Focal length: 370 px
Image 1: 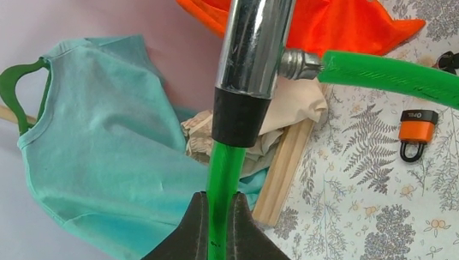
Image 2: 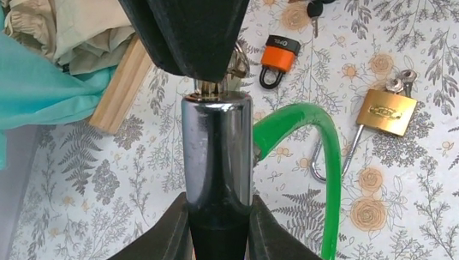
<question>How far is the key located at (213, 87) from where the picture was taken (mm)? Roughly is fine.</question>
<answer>107 mm.</answer>
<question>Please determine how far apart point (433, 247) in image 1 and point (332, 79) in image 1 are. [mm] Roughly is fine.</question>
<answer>401 mm.</answer>
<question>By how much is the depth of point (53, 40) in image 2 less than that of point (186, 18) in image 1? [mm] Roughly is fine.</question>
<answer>313 mm.</answer>
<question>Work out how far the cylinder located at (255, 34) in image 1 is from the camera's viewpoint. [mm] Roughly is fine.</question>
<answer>122 mm.</answer>
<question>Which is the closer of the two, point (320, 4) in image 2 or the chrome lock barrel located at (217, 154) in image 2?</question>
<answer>The chrome lock barrel located at (217, 154) in image 2.</answer>
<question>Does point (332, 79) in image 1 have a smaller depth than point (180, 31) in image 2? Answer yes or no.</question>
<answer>No.</answer>
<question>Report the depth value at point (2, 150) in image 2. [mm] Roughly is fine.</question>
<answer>436 mm.</answer>
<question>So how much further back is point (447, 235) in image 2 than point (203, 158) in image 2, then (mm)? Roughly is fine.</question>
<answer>283 mm.</answer>
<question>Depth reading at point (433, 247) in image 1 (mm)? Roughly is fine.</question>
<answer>439 mm.</answer>
